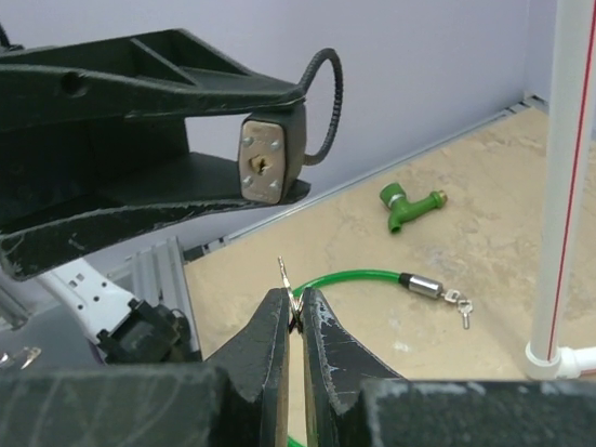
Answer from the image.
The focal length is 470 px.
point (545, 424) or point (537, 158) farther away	point (537, 158)
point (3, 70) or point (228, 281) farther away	point (228, 281)
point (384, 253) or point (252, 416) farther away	point (384, 253)
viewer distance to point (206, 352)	26.4 inches
